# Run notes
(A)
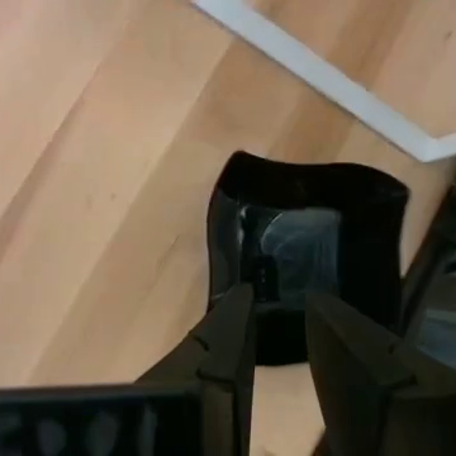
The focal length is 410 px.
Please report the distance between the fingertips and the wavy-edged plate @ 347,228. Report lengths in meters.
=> 0.105
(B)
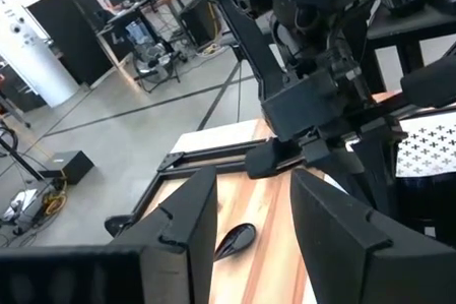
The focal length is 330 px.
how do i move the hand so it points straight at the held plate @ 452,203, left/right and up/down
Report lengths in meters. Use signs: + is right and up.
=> +0.162, -0.087
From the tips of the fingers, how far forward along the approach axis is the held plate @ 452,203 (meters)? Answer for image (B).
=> 0.117
